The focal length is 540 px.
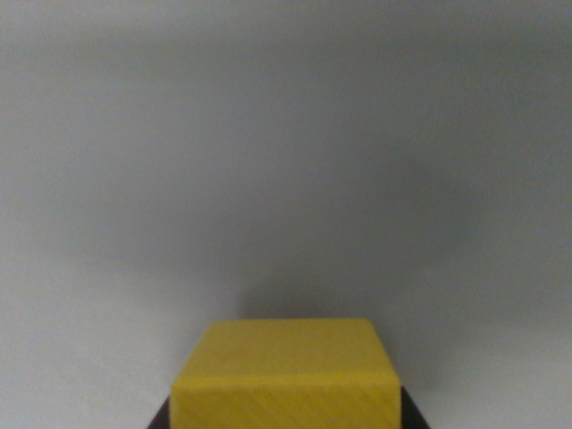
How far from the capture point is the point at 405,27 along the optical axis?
14.4 centimetres

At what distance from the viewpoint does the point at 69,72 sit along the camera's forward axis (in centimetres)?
14.9

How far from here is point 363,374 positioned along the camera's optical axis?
0.105m

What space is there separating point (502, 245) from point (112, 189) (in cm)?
10.8

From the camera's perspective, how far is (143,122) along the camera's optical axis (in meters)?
0.149

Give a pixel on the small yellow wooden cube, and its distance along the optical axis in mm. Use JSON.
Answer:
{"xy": [286, 376], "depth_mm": 104}

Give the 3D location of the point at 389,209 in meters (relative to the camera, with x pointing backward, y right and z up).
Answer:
(-0.149, 0.027, 0.003)

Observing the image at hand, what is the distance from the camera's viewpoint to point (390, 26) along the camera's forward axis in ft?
0.472

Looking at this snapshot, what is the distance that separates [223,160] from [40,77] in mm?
54

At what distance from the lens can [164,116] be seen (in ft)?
0.489

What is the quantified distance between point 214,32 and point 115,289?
76 millimetres

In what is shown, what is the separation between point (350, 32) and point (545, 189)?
6.7 cm

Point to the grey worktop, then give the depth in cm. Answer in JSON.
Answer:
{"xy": [286, 134], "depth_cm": 14.8}

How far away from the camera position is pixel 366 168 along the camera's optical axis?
0.487 ft

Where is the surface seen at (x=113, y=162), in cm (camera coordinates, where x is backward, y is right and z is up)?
(-15.1, -4.9, 1.6)

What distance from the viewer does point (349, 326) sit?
0.448 feet
